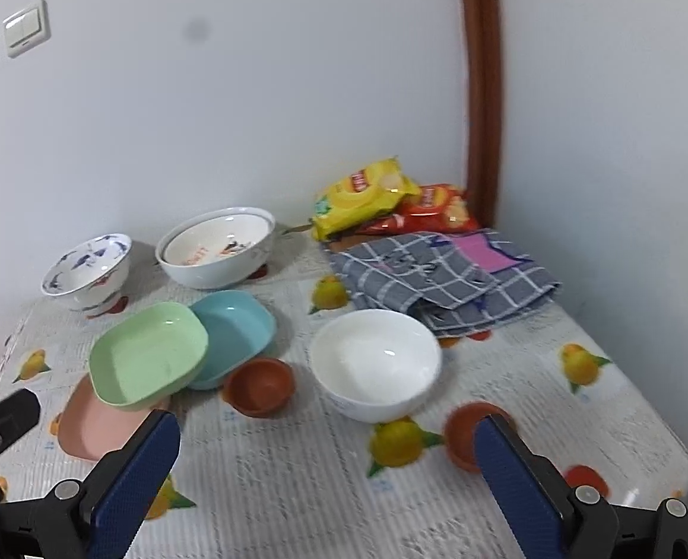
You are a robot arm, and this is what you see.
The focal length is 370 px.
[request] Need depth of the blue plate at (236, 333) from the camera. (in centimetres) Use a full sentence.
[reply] The blue plate at (236, 333) appears at a camera distance of 45 centimetres.
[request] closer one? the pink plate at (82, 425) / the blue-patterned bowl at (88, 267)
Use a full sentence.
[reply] The nearer to the camera, of the pink plate at (82, 425) and the blue-patterned bowl at (88, 267), is the pink plate.
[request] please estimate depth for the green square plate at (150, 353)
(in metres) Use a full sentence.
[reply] The green square plate at (150, 353) sits 0.38 metres from the camera.
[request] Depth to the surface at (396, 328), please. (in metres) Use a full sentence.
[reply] Seen from the camera, the surface at (396, 328) lies at a depth of 0.37 metres.
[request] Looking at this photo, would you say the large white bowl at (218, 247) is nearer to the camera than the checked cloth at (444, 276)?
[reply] No
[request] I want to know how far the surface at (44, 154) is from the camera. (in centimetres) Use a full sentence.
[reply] The z-distance from the camera to the surface at (44, 154) is 47 centimetres.
